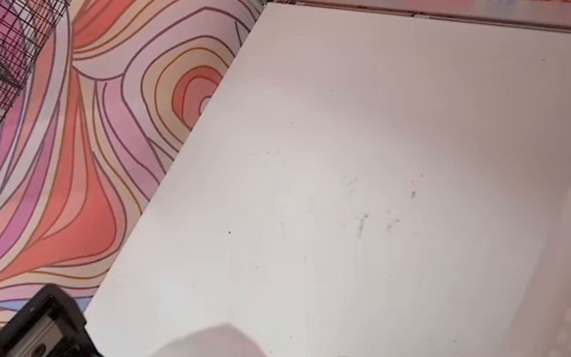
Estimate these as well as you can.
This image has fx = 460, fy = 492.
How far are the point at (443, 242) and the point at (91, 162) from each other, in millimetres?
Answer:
474 mm
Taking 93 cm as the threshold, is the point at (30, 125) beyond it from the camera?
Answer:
No
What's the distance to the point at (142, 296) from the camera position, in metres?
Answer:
0.588 m
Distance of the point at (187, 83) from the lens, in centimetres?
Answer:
70.6 cm
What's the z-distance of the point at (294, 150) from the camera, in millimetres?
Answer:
540 mm
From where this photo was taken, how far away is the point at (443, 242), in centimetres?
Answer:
41.4 cm
